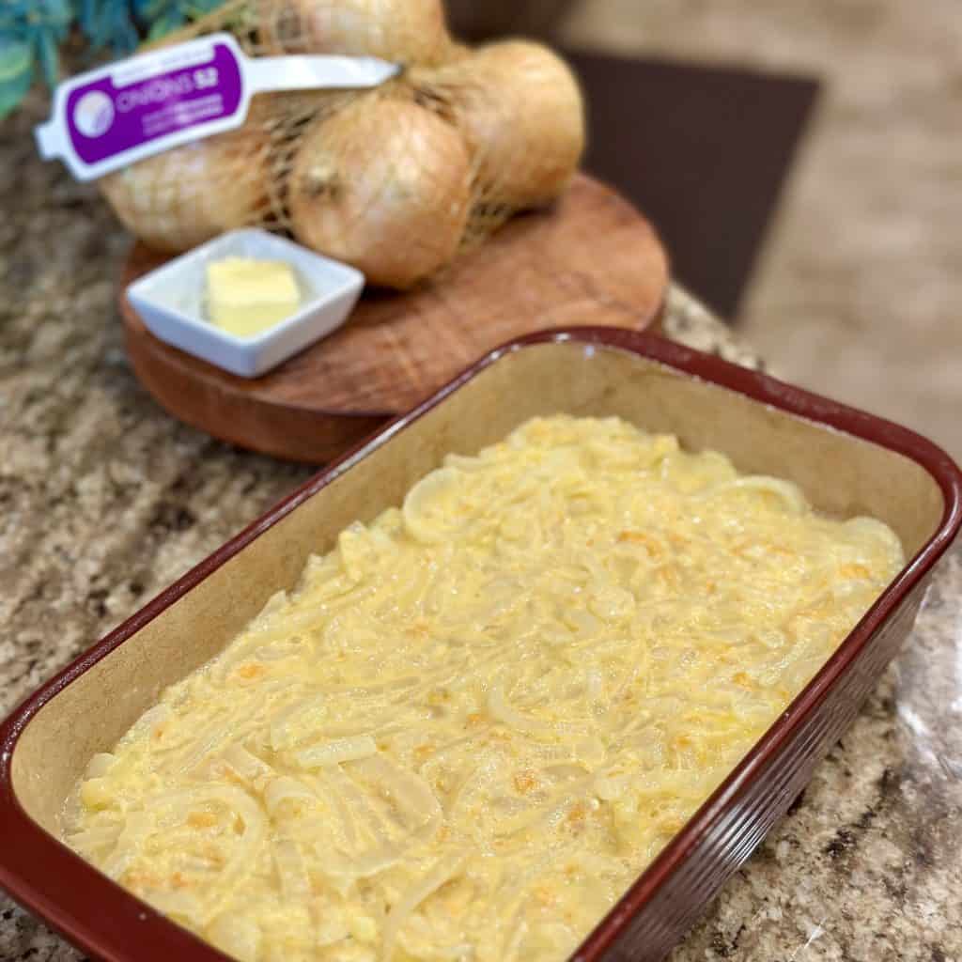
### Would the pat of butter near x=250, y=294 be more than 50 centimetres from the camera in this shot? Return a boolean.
true

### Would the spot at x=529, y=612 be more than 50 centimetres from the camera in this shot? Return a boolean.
true

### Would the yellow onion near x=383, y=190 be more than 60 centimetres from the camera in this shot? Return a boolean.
true

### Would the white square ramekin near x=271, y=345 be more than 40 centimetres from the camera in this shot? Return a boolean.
true

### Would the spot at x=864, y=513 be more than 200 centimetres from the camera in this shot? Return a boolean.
false

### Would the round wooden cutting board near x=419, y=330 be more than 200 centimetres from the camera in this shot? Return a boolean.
false

